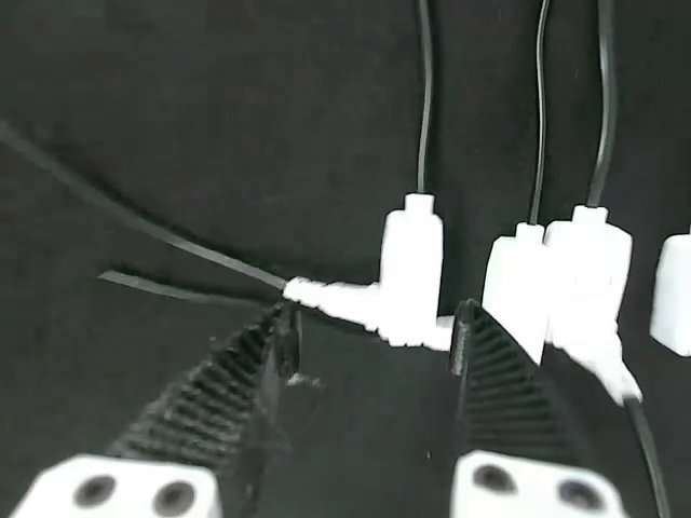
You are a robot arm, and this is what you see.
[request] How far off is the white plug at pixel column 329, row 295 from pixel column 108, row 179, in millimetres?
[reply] 103 mm
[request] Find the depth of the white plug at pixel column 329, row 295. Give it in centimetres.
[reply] 21.1 cm
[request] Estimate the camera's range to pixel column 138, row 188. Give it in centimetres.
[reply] 20.2 cm
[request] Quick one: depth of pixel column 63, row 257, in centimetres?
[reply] 21.1 cm
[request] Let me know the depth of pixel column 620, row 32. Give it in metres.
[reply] 0.188 m
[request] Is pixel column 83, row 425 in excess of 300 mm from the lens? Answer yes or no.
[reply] No
